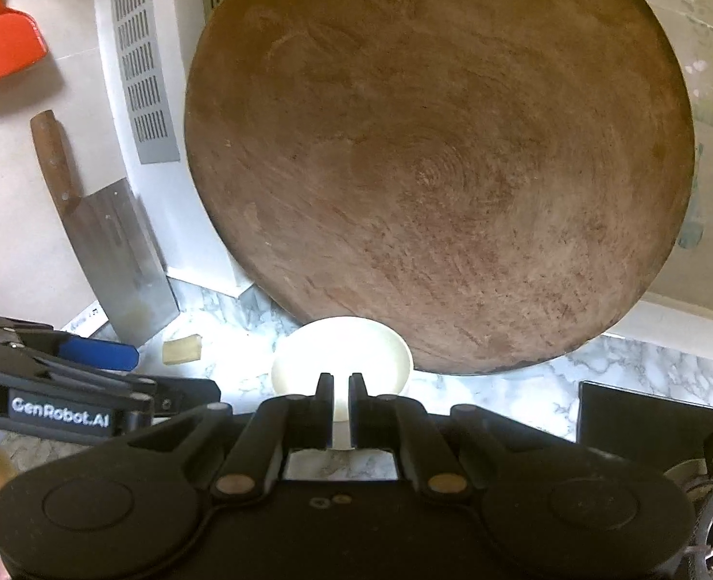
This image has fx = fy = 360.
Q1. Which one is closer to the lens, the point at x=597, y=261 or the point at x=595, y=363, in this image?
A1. The point at x=597, y=261.

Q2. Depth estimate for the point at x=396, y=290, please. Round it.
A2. Approximately 11 inches.

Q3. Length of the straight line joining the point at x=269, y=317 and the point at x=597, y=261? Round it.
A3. Approximately 14 inches.

